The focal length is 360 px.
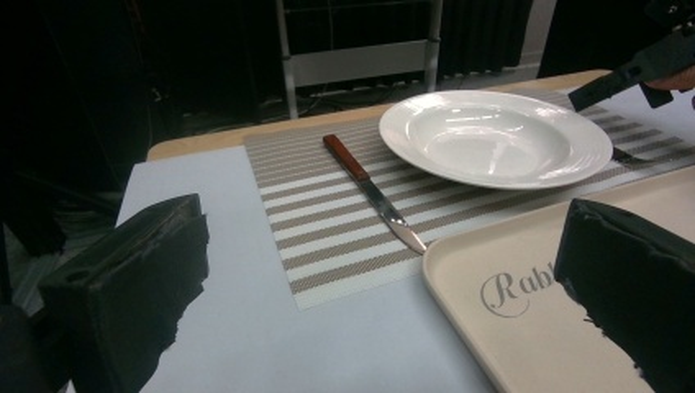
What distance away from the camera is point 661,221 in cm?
27.7

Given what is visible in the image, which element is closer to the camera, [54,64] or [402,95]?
[54,64]

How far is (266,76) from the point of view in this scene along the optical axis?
7.049 ft

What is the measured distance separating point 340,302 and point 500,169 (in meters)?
0.211

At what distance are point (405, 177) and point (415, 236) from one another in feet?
0.276

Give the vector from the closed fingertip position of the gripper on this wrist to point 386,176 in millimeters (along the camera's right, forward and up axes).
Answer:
(27, 237, 23)

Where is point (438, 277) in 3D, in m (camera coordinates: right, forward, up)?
(0.061, 0.240, -0.054)

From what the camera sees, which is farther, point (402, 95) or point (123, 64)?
point (402, 95)

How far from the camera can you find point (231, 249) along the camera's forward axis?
0.274 meters

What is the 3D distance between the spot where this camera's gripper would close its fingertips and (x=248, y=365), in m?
0.142

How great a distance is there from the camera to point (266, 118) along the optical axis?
6.618 feet

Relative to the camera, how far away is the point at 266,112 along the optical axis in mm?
2114

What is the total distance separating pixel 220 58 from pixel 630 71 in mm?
1596

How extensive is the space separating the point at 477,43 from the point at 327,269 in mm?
2524

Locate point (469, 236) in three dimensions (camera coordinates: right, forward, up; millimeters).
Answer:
(89, 261, -29)

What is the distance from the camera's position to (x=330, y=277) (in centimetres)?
24.8

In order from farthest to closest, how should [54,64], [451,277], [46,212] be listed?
1. [46,212]
2. [54,64]
3. [451,277]

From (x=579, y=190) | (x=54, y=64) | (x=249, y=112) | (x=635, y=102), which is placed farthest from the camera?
(x=249, y=112)

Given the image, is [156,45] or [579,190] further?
[156,45]

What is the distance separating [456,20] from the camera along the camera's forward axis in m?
2.241

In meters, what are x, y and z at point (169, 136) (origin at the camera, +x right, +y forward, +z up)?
(-0.772, 1.535, 0.262)

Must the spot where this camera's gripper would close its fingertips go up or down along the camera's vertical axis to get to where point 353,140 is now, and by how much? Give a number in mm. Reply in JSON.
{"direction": "up", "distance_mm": 68}

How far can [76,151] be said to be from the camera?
1201 millimetres

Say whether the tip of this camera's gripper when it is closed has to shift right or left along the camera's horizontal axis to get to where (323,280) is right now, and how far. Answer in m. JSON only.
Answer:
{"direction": "left", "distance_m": 0.026}

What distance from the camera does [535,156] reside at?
0.357 metres

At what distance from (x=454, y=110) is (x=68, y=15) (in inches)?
47.37

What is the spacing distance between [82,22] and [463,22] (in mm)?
2028
